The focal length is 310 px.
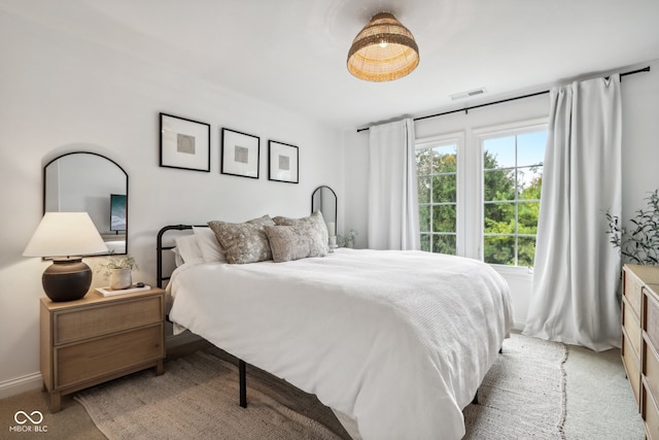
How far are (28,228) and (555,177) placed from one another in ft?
14.4

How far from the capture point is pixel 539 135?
3.34 m

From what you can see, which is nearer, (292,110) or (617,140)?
(617,140)

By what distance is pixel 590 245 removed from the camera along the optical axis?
2.84 meters

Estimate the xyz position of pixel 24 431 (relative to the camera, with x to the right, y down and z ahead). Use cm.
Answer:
(-165, 114, 168)

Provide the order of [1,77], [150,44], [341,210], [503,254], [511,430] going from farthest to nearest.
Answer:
[341,210]
[503,254]
[150,44]
[1,77]
[511,430]

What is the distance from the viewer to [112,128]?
2.52 metres

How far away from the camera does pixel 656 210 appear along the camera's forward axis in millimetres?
2525

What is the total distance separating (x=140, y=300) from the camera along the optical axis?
7.32ft

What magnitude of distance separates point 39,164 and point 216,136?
1.43 metres

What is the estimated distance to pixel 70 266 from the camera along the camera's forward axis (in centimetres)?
205

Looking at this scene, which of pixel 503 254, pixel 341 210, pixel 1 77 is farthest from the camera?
pixel 341 210

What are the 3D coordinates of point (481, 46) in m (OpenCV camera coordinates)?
(1.19, -1.35, 2.44)

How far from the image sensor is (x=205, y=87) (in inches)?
122

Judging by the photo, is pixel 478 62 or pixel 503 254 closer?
pixel 478 62

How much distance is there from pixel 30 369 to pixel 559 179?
4603 mm

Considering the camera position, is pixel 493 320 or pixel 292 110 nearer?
pixel 493 320

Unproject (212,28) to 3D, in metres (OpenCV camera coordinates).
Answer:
(-0.83, -1.36, 2.22)

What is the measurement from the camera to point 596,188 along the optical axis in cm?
284

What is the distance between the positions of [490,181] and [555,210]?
0.75 meters

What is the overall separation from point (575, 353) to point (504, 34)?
267 cm

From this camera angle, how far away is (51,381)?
1834mm

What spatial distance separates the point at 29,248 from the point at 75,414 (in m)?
1.02
